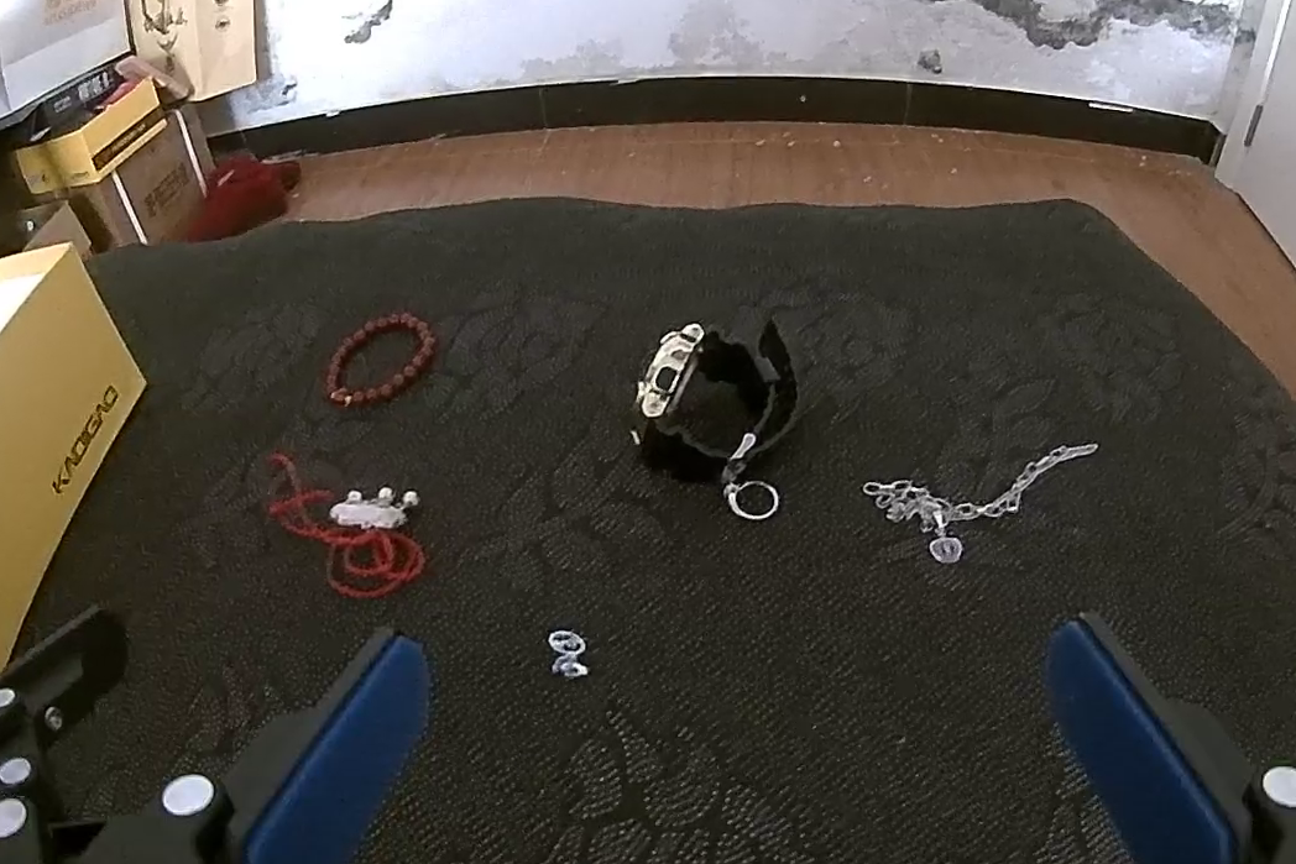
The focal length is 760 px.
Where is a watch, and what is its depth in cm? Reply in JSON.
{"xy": [691, 354], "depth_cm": 31.2}
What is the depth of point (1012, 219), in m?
0.48
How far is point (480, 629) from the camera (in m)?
0.27
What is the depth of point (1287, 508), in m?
0.31
